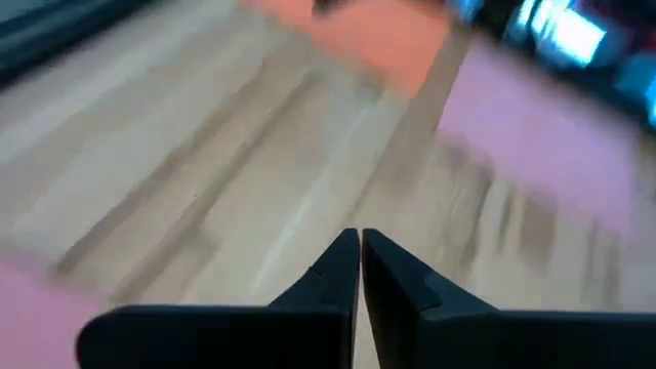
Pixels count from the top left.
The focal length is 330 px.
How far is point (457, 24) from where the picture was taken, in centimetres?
I'd say 54.2 centimetres.

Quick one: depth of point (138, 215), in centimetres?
Somewhere near 26.6 centimetres.

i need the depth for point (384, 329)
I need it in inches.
Its depth is about 3.2 inches.

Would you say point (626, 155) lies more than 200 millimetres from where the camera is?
Yes.

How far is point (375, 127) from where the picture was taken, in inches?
Depth: 15.1 inches.

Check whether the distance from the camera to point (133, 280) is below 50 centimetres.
Yes.

